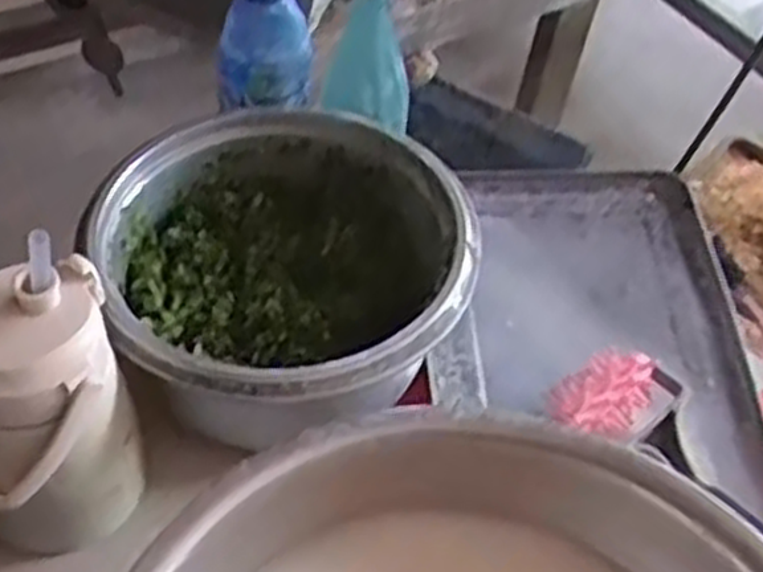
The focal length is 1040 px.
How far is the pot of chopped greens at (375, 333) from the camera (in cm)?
71.6
